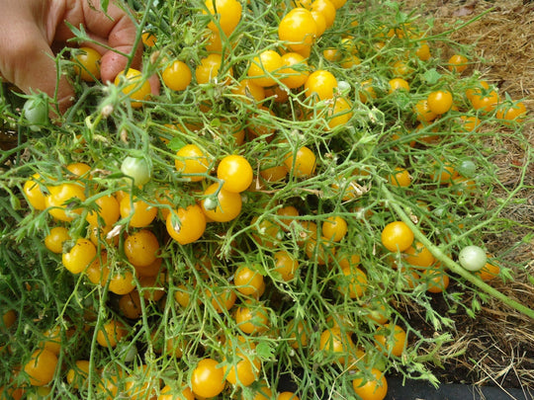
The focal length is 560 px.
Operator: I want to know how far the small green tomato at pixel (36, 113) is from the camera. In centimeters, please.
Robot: The small green tomato at pixel (36, 113) sits about 28.2 centimeters away.
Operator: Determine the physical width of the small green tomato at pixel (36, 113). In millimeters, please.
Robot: Approximately 16 millimeters.
